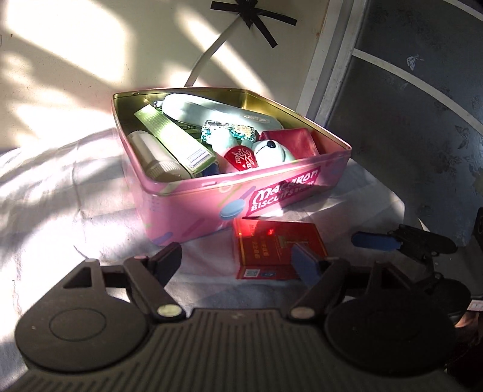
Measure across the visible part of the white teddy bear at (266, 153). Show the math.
Actual size ≈ 3.8 cm
Opposite edges: (255, 157), (286, 148)
Apparent size = sqrt((286 - 255)^2 + (157 - 148)^2) = 32 px
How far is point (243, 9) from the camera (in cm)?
35.6
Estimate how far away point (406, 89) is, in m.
0.397
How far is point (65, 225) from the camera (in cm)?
19.1
